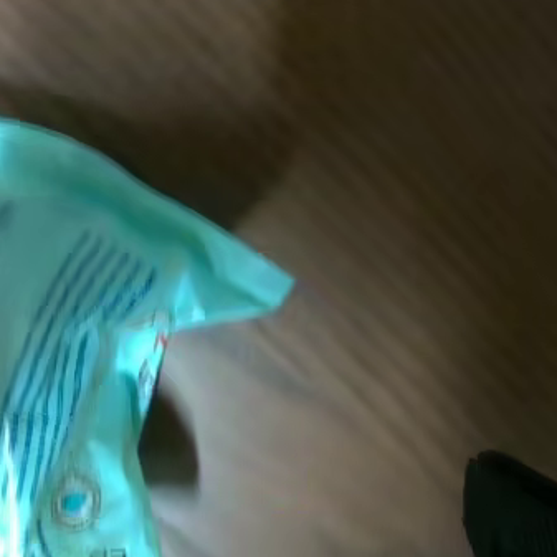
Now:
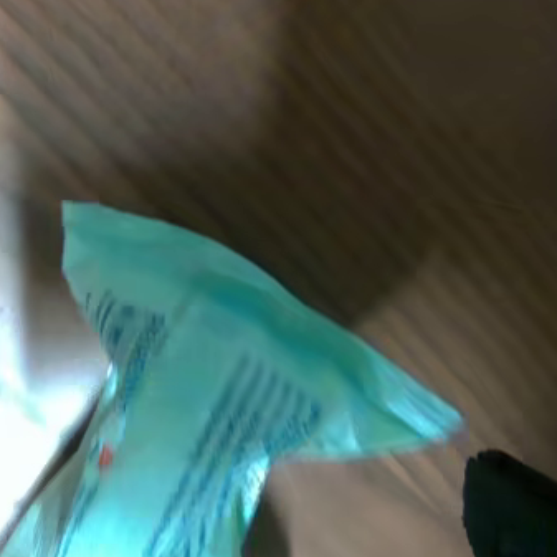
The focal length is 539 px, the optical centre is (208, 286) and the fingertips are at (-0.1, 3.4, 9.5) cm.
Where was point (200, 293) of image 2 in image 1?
[50, 183]
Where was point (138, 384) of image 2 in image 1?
out of view
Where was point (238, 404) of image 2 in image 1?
[75, 270]
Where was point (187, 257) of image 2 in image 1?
[40, 154]
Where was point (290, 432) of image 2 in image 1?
[125, 296]
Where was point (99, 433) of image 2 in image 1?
out of view
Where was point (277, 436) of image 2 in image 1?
[110, 299]
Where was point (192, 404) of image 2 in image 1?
[33, 272]
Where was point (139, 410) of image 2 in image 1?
out of view
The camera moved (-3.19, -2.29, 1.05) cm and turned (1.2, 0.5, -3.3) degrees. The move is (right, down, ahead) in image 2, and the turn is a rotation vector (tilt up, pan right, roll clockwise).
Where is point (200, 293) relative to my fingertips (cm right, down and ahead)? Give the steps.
In image 1: (50, 183)
Lens distortion: small
With the camera's turn undone = (50, 183) rotated by (-1.2, -0.5, 3.3) degrees = (51, 185)
Disparity in x = 51 - 200 = -149 px
Pixels from centre = 51 - 208 = -157 px
Depth = (focal length * move right - pixels from centre * move ahead) / disparity = (539 * (-3.19) - (-157) * 1.05) / (-149) = (-1719.41 - (-164.85)) / (-149) = -1554.56 / (-149) = 10.4 cm
Right of the camera = (x - centre x) * depth / focal length = (200 - 208) * 10.4 / 539 = -0.2 cm
Down from the camera = (y - centre y) * depth / focal length = (293 - 286) * 10.4 / 539 = 0.1 cm
From the fingertips = (right, down, depth) - fingertips = (-0.2, 0.1, 10.4) - (-0.1, 3.4, 9.5) = (-0.1, -3.3, 0.9) cm
Between the fingers? no
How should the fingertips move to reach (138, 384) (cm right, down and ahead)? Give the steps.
In image 1: out of view, so can't triangulate
Depth ~ 9.4 cm
Right of the camera = (x - centre x) * depth / focal length = (138 - 208) * 9.4 / 539 = -1.2 cm
Down from the camera = (y - centre y) * depth / focal length = (384 - 286) * 9.4 / 539 = 1.7 cm
From the fingertips = (right, down, depth) - fingertips = (-1.2, 1.7, 9.4) - (-0.1, 3.4, 9.5) = (-1.1, -1.7, -0.1) cm
Between the fingers? maybe
